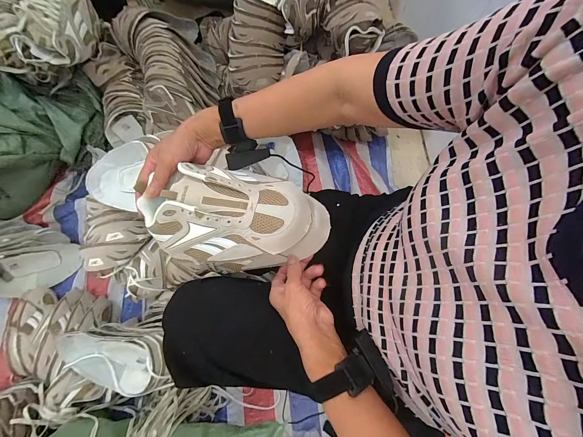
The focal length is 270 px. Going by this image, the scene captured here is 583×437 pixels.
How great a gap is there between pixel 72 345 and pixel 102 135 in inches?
23.92

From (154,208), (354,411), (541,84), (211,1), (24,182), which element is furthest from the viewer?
(211,1)

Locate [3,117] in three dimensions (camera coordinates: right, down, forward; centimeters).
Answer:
(-77.4, -27.3, 71.7)

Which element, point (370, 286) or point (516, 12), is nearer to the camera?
point (516, 12)

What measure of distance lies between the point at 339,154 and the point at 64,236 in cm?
90.8

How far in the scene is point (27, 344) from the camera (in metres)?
0.62

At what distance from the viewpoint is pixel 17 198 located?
807 mm

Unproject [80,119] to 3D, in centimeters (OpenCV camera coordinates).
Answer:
(-62.7, -29.4, 79.4)

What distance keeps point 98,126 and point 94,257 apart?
0.44 meters

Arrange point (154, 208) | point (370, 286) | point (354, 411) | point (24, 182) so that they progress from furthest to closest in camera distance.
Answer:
point (24, 182) → point (154, 208) → point (370, 286) → point (354, 411)

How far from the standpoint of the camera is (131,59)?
810 mm

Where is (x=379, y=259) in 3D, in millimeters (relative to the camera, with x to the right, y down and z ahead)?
(112, 52, 340)

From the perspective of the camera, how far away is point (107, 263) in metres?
0.66

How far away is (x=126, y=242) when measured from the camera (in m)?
0.68

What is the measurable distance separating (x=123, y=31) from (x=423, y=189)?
93.6cm

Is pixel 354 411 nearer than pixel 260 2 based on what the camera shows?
Yes

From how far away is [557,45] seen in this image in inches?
6.48

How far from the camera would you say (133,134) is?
85.6cm

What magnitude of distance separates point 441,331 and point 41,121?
107.8 centimetres

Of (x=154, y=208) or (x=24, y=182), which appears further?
(x=24, y=182)

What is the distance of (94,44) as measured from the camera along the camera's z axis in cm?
71.8

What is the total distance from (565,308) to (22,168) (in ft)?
3.65

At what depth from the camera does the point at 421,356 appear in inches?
8.82
